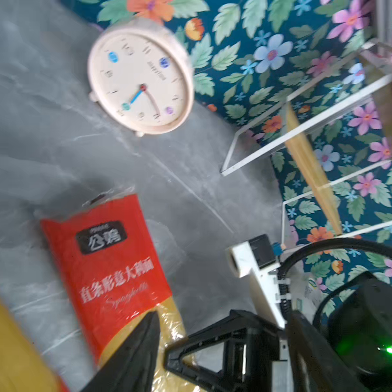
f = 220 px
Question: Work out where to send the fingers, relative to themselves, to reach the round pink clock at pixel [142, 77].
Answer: left 10.0 centimeters, up 9.1 centimeters and forward 24.4 centimeters

